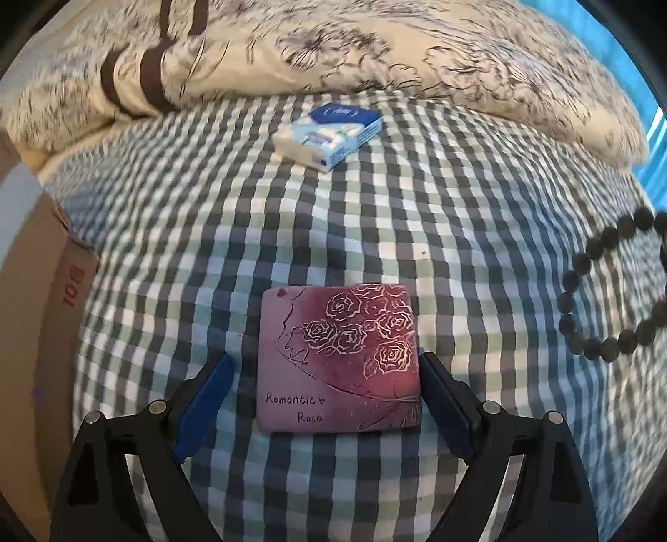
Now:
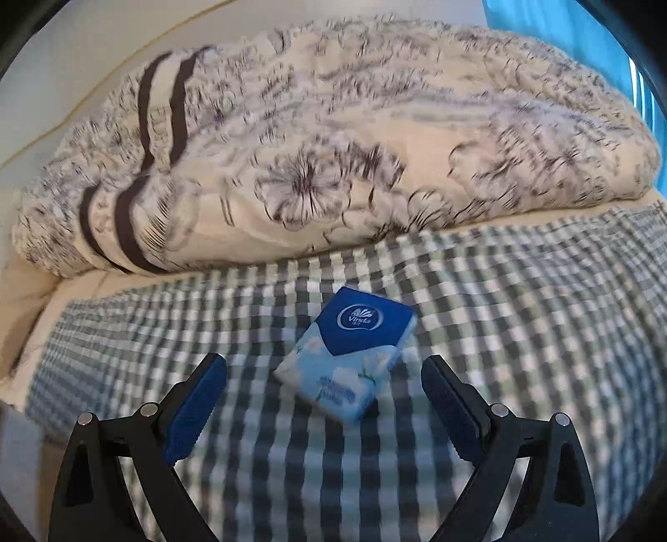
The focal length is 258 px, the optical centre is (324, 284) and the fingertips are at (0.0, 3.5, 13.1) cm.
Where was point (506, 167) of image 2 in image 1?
[473, 71]
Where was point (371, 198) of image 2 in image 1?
[361, 60]
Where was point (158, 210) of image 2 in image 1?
[188, 54]
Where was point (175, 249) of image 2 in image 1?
[197, 80]
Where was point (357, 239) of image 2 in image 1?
[345, 86]
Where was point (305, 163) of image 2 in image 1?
[316, 34]
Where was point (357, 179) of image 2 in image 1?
[353, 48]
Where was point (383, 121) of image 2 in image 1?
[381, 23]
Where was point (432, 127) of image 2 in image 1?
[418, 31]
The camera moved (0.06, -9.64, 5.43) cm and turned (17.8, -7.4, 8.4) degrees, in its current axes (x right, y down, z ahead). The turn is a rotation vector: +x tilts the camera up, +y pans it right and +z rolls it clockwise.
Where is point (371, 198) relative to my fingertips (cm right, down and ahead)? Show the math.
Same point in image 1: (361, 60)
Lens distortion: too large to triangulate
Estimated depth ≈ 17.9 cm
Right of the camera ≈ 3.5 cm
Down from the camera ≈ -6.3 cm
Offset = (right, down, depth) − fingertips = (3.5, -6.3, 17.9) − (0.0, 3.5, 13.1) = (3.5, -9.8, 4.8) cm
Between the fingers? no
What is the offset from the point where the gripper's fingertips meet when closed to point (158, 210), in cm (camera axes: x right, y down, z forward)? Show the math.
Same point in image 1: (188, 54)
Lens distortion: too large to triangulate
Estimated depth ≈ 19.9 cm
Right of the camera ≈ -15.6 cm
Down from the camera ≈ -7.0 cm
Offset = (right, down, depth) − fingertips = (-15.6, -7.0, 19.9) − (0.0, 3.5, 13.1) = (-15.6, -10.5, 6.8) cm
Between the fingers? no
